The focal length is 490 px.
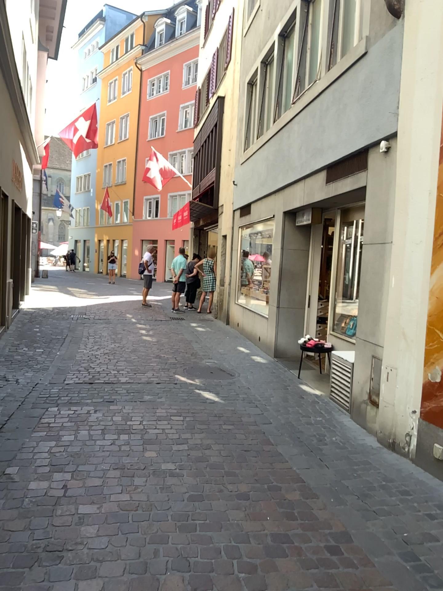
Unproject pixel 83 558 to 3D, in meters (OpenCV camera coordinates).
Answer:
(-0.64, 1.22, 2.28)

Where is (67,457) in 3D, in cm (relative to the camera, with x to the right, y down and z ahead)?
(-107, 112, 340)

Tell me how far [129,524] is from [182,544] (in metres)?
0.33

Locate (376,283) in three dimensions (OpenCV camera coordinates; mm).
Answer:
(1371, -87, 4410)

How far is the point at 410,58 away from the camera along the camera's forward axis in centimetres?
375

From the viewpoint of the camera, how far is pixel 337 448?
393 centimetres

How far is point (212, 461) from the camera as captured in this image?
3488 mm

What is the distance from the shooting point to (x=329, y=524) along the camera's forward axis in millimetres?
2740

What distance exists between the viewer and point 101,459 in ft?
11.1

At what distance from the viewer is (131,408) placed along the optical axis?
4.55m

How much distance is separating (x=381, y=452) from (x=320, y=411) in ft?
3.55

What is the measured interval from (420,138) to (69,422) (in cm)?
355

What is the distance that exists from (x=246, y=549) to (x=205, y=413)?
2183mm

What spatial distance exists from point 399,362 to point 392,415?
0.44 m

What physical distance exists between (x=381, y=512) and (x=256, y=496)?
2.42 ft

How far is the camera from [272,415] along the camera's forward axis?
15.3 ft

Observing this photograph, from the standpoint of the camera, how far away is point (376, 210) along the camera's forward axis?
173 inches

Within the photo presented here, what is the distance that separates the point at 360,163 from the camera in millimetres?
4910
